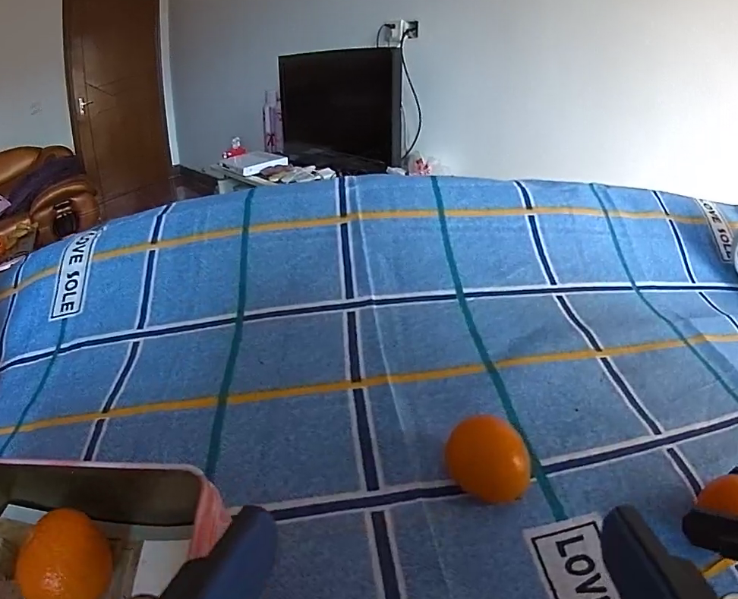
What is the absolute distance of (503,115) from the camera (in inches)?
53.65

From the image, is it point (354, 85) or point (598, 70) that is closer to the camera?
point (598, 70)

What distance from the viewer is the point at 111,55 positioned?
322.6 centimetres

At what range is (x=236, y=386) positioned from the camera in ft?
0.85

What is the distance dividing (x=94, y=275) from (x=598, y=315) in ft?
1.30

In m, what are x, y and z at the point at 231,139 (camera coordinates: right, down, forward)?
(-0.966, -1.129, 3.000)

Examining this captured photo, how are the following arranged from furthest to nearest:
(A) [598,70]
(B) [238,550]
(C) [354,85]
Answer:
(C) [354,85]
(A) [598,70]
(B) [238,550]

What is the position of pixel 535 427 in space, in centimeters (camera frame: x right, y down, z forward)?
(8.6, 6.5, 22.1)

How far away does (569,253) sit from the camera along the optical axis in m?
0.36

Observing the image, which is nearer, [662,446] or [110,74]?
[662,446]

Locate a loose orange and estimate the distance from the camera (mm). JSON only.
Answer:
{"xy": [486, 468], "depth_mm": 177}

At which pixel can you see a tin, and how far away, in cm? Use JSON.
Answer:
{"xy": [69, 474], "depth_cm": 15.6}

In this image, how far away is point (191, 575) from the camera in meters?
0.08

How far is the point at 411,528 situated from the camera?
0.570 ft

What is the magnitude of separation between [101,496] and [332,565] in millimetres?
106

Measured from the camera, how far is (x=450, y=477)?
0.641 feet

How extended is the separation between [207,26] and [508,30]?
8.252ft

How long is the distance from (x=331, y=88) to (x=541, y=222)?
1.56 meters

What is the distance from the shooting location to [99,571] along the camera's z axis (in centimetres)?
13.0
